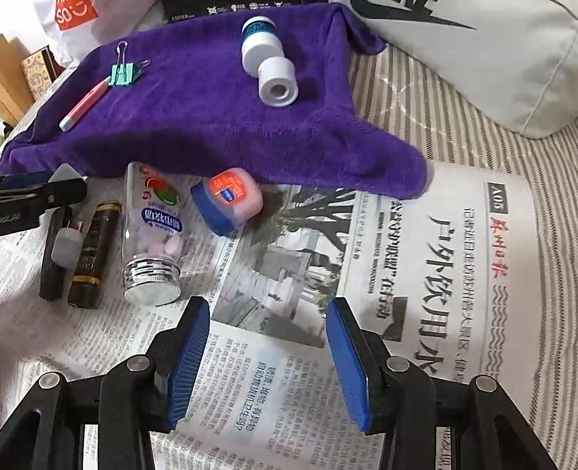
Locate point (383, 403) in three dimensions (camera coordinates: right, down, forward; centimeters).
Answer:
(2.5, 4.3, 6.8)

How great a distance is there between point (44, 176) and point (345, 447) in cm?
29.0

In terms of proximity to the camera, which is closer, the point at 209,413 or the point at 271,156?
the point at 209,413

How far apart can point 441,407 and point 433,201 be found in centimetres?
12.6

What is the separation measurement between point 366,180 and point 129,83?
0.283 m

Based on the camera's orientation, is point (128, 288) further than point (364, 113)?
No

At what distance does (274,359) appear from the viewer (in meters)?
0.140

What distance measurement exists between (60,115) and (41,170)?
0.096 m

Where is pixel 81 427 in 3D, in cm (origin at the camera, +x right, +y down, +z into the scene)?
(-5.6, 5.4, 5.8)

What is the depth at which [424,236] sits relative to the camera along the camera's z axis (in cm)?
15.7

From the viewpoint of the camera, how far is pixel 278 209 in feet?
0.594

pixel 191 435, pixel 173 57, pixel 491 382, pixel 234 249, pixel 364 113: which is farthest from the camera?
pixel 173 57

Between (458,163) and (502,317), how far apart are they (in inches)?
4.18

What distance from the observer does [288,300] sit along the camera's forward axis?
154mm

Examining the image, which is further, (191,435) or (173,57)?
(173,57)

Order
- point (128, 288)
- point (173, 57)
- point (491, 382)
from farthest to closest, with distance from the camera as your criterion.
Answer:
point (173, 57) > point (128, 288) > point (491, 382)

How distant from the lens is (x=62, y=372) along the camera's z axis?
13.6cm

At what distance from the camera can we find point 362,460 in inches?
4.12

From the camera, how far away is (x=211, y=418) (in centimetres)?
12.4

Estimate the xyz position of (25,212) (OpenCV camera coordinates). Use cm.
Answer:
(-14.9, -1.1, 12.7)

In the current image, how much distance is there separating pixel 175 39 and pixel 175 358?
36.3 centimetres

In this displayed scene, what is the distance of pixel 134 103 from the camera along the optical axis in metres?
0.262

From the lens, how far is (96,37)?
0.321m
